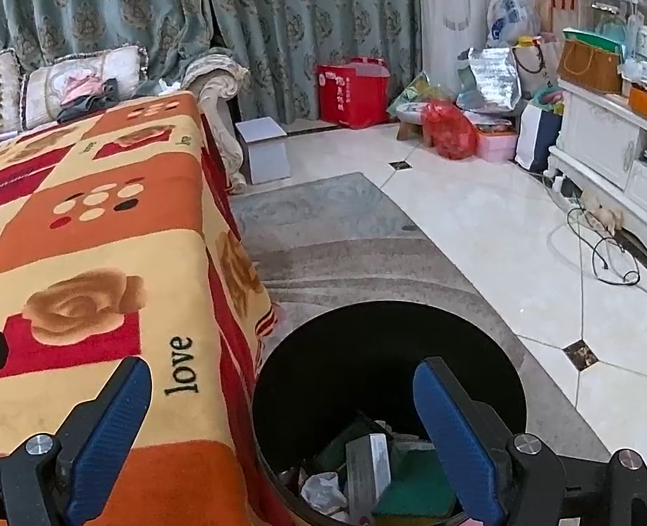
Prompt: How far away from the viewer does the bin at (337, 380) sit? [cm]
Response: Approximately 37.1 cm

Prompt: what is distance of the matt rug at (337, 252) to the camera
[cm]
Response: Approximately 120.3 cm

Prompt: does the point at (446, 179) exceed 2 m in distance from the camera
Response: No

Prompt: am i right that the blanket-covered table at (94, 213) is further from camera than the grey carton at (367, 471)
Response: Yes

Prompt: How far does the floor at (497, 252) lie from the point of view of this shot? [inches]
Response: Approximately 46.4 in

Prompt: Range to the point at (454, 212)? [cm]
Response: Approximately 136.8 cm

